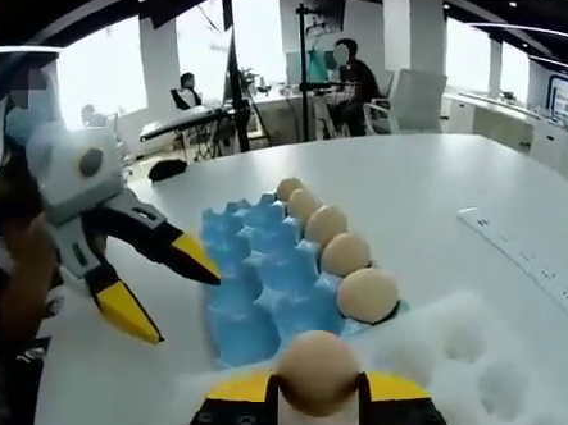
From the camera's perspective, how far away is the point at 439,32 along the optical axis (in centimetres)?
316.4

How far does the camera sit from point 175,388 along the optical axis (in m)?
0.166

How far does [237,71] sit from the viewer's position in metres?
0.820

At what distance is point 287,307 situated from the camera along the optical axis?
193 mm

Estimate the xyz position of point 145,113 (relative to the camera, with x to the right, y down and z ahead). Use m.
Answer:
(-2.377, -1.741, 3.968)

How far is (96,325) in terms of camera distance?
22.7 cm

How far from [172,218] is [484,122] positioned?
10.512 ft

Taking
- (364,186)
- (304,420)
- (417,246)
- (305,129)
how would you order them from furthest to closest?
(305,129), (364,186), (417,246), (304,420)

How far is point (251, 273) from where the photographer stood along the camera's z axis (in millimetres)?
225

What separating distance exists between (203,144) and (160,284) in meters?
2.388

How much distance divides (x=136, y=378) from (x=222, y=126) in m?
2.428

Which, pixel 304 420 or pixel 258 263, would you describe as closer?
pixel 304 420

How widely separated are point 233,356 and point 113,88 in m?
5.061

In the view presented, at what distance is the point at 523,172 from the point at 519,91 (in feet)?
20.781

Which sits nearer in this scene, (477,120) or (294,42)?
(477,120)

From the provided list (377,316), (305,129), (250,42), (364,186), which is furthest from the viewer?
(250,42)

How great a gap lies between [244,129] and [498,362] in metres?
0.937

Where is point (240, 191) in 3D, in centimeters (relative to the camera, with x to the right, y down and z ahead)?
(-7.7, -3.8, 47.0)

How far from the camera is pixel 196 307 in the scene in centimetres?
24.2

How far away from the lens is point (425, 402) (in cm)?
6.1

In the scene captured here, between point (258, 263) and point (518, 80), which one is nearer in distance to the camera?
point (258, 263)

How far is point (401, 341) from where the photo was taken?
0.150 meters

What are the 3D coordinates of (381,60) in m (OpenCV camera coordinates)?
(1.626, -2.803, 4.092)
